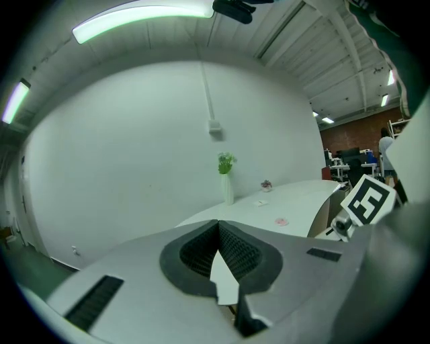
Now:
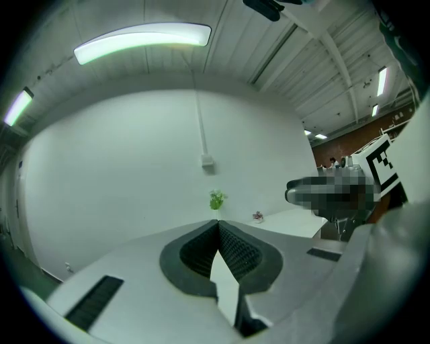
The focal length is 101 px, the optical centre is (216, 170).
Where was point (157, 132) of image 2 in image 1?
[162, 100]
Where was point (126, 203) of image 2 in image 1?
[131, 172]
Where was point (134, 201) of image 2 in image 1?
[139, 170]
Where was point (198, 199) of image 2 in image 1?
[206, 165]
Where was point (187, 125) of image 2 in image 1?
[193, 93]
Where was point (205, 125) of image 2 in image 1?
[212, 93]
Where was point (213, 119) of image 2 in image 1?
[219, 89]
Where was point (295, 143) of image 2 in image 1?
[302, 120]
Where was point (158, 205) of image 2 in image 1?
[164, 172]
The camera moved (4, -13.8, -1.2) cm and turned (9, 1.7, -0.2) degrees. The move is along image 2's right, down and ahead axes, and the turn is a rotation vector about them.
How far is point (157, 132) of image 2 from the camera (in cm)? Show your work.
In image 1: (162, 100)
Lens distortion: too large to triangulate
Estimated depth ≈ 74.5 cm
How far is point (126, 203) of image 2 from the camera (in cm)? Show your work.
In image 1: (131, 172)
Lens distortion: too large to triangulate
Estimated depth ≈ 57.6 cm
